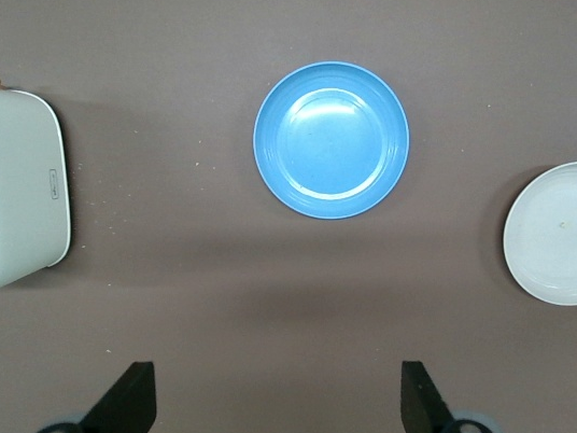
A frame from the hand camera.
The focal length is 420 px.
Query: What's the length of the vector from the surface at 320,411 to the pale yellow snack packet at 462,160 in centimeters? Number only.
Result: pale yellow snack packet not found
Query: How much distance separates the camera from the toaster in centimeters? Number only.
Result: 45.5
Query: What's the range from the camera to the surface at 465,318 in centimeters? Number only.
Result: 58.4
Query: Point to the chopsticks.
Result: chopsticks not visible
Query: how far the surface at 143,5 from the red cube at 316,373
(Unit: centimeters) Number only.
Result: not visible
